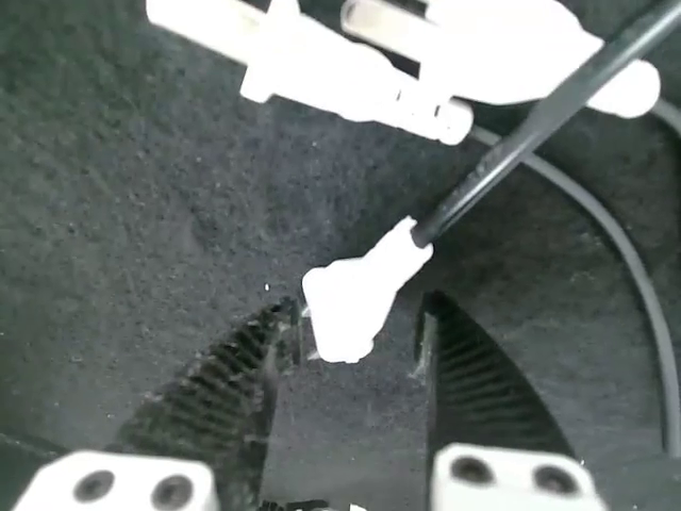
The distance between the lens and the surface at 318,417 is 6.8 inches.
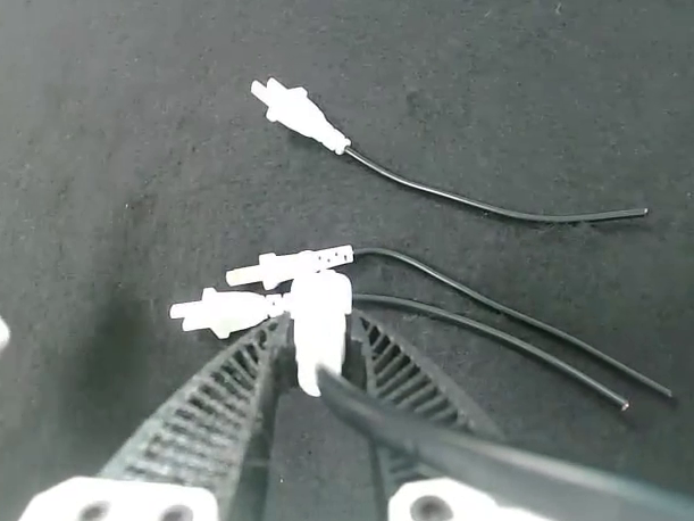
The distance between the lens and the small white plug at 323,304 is 4.9 inches.
